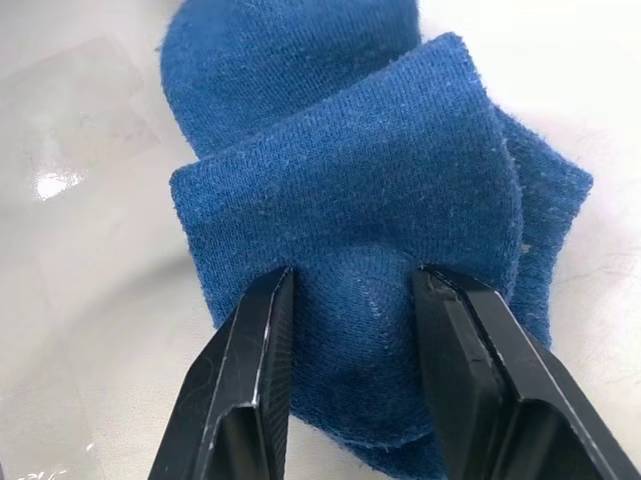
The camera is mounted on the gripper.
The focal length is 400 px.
distance from the point at (271, 145) to the point at (172, 305) (metres): 0.058
distance from the point at (418, 104) to the point at (206, 371) (metres): 0.068
distance from the point at (102, 228) to the point at (79, 165) (metres): 0.027
